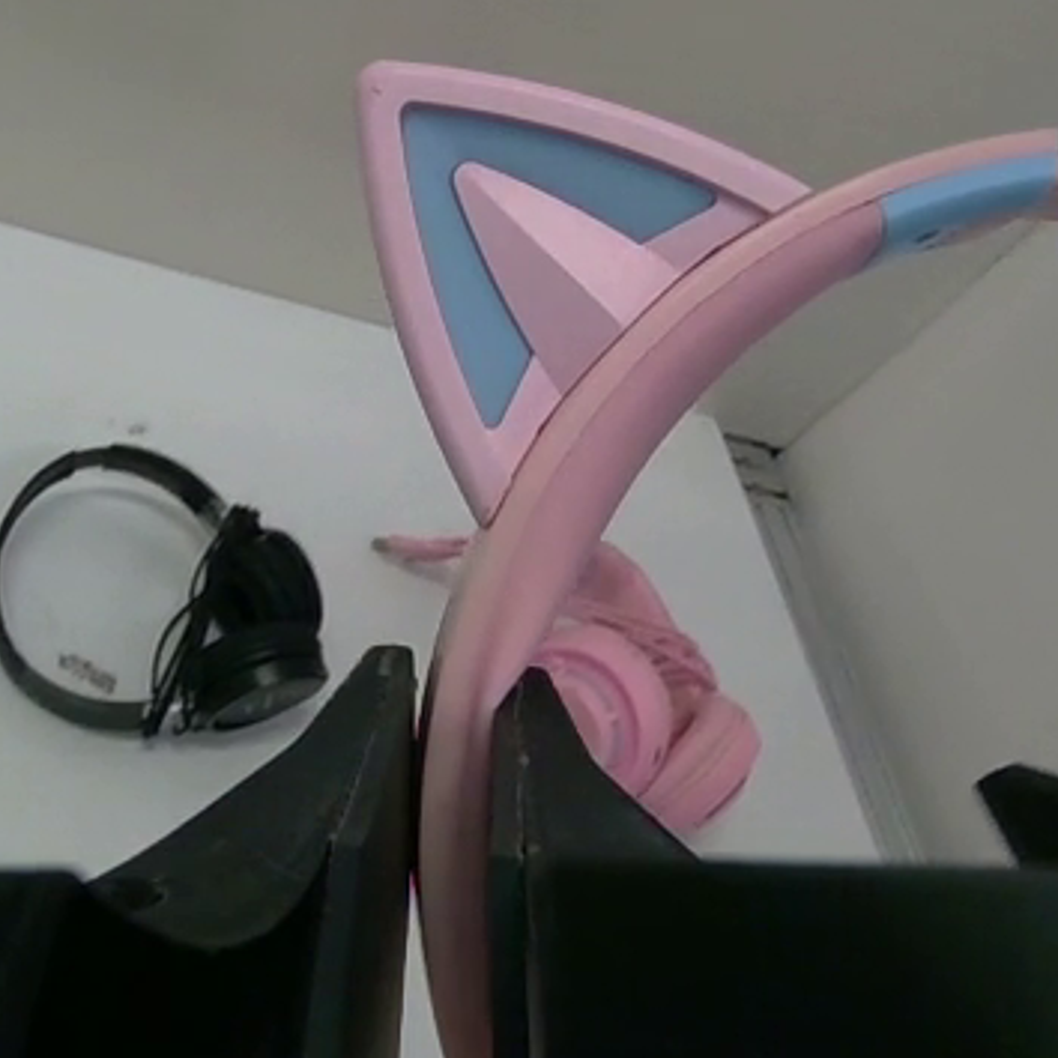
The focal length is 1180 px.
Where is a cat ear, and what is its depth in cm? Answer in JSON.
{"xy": [542, 213], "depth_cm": 13.3}
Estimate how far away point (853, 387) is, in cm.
103.6
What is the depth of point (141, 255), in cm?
75.8
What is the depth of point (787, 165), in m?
0.795
